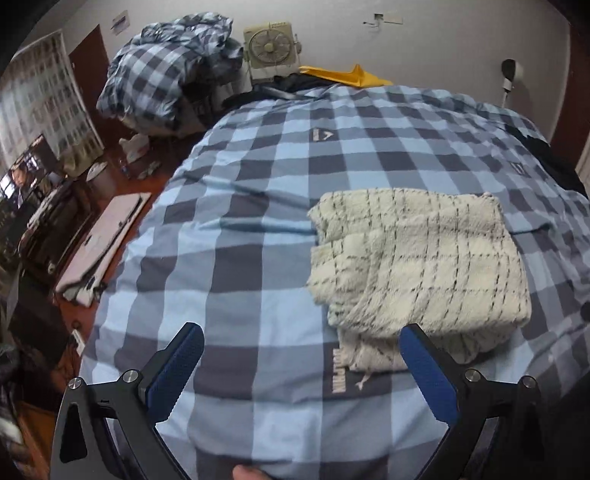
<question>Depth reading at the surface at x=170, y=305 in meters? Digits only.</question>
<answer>0.300</answer>
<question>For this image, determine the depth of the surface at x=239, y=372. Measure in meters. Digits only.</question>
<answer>0.236</answer>
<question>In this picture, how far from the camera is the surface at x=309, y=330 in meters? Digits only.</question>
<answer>0.260</answer>
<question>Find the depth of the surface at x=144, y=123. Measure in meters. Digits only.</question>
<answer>1.046</answer>
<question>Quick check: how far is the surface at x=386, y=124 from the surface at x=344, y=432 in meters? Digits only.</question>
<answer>0.693</answer>
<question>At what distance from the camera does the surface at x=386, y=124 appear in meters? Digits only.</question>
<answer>0.575</answer>
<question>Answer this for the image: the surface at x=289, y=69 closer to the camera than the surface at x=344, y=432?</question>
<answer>Nope</answer>
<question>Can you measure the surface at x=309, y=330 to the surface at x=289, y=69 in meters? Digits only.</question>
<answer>1.897</answer>
